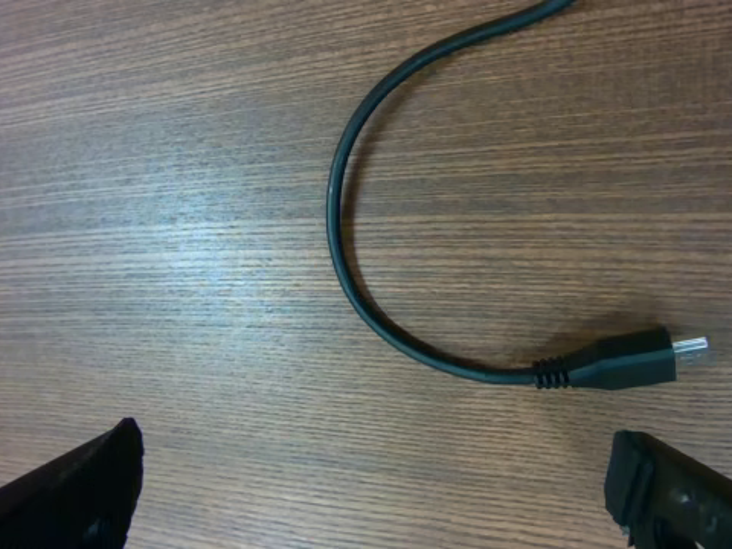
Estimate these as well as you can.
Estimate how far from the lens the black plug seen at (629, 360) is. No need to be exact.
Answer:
Approximately 15 centimeters.
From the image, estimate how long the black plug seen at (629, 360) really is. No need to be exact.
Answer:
Roughly 6 centimeters at its longest.
